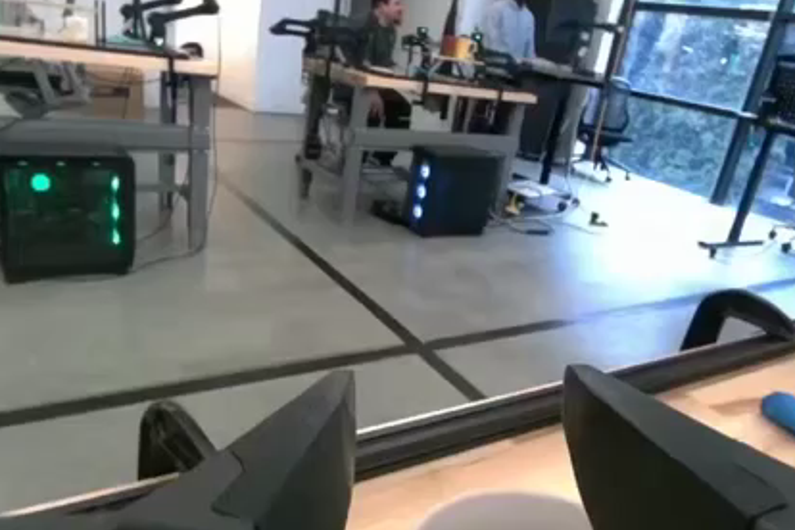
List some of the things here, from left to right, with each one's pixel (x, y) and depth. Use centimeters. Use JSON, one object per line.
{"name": "wooden workbench", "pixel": [340, 73], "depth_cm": 303.7}
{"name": "black computer tower", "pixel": [452, 191], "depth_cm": 339.8}
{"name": "black office chair", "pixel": [617, 116], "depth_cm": 523.1}

